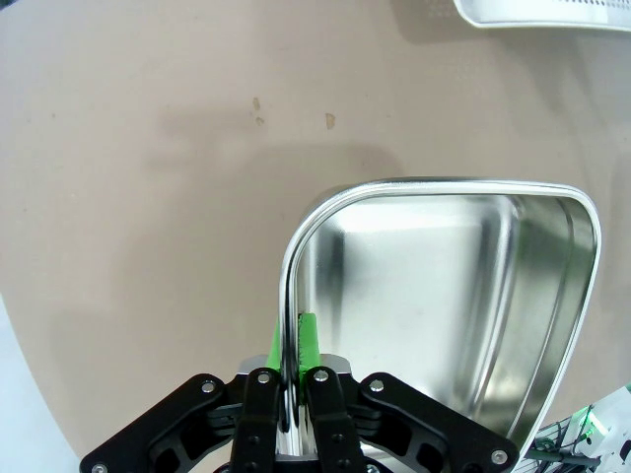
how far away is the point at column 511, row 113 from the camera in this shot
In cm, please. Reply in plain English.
The camera sees the point at column 511, row 113 at a depth of 26.7 cm.

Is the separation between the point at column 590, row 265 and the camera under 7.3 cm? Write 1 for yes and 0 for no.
0

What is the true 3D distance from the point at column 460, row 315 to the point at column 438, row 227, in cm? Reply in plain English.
The point at column 460, row 315 and the point at column 438, row 227 are 7.9 cm apart.

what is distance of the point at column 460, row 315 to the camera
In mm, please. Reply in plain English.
The point at column 460, row 315 sits 260 mm from the camera.

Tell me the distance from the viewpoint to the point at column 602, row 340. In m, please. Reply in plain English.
The camera is separated from the point at column 602, row 340 by 0.341 m.

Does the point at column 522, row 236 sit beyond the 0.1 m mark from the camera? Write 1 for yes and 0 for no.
1

